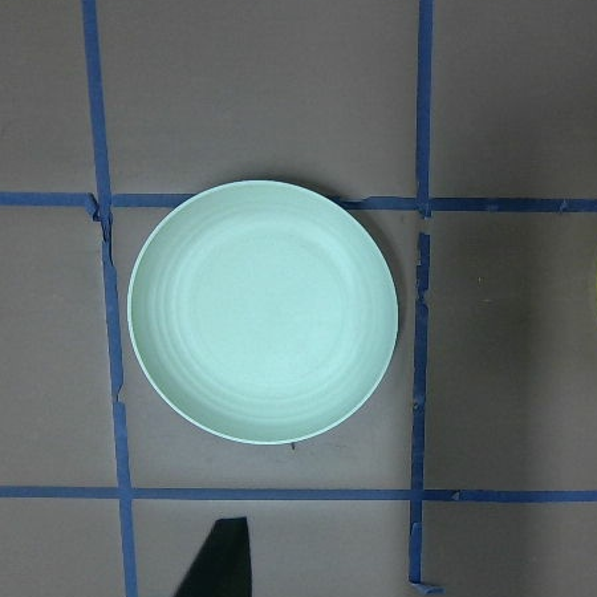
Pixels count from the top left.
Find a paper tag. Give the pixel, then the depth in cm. not in the image
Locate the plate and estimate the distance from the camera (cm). [263, 329], 48 centimeters
